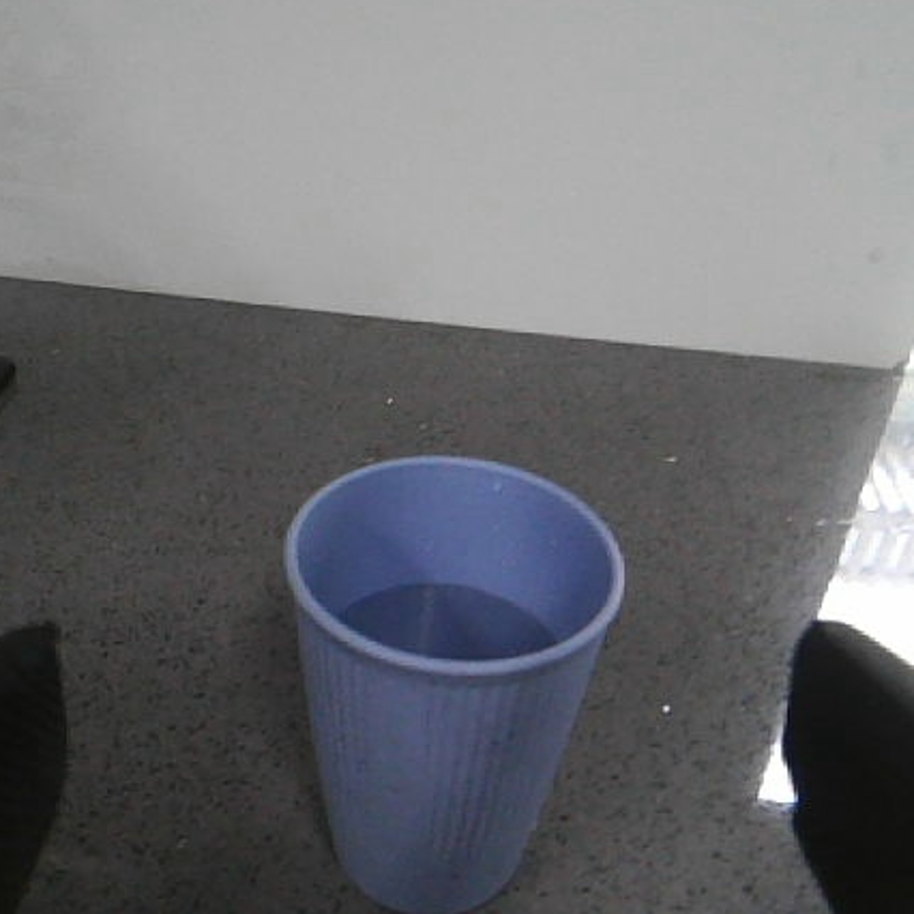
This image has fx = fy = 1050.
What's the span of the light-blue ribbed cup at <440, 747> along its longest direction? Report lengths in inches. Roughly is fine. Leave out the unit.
5
